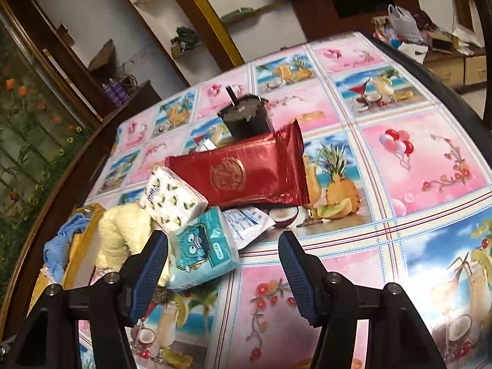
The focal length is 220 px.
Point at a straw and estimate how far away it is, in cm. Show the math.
Pixel: (231, 95)
Endpoints: (227, 85), (237, 105)
Size in pixels = sqrt((237 - 227)**2 + (105 - 85)**2) = 22 px
True size ~ 2.8 cm
Depth = focal length * true size / size in pixels = 220 * 2.8 / 22 = 28.0 cm
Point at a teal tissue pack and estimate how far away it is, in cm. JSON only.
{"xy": [200, 249], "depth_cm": 17.4}
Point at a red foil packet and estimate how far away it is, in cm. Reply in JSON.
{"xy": [247, 174], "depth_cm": 21.3}
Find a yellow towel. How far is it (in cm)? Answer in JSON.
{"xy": [122, 231], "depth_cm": 20.7}
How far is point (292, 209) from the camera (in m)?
0.207
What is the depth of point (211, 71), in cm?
147.3
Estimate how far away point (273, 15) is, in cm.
113.8
